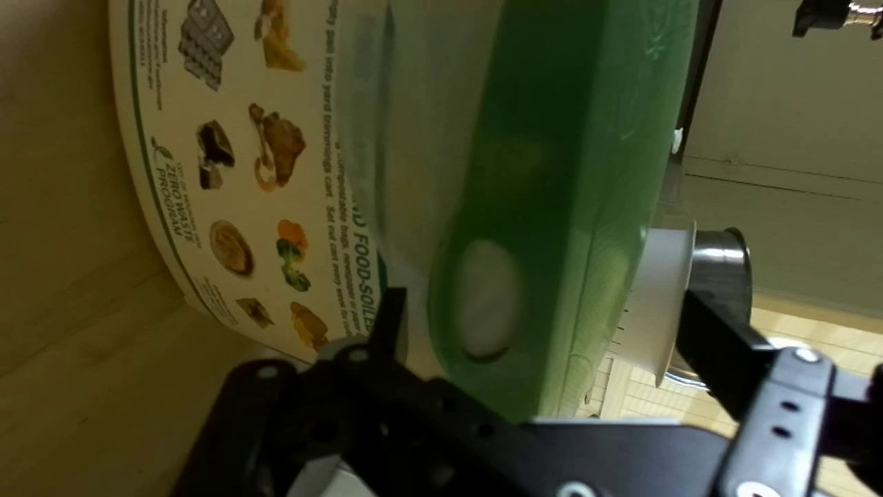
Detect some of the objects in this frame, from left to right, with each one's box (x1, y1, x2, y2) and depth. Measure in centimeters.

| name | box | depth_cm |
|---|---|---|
| green food waste bin | [429, 0, 697, 421] | 14.1 |
| white plastic container | [609, 223, 695, 386] | 68.0 |
| shiny metal pot | [666, 228, 753, 389] | 66.6 |

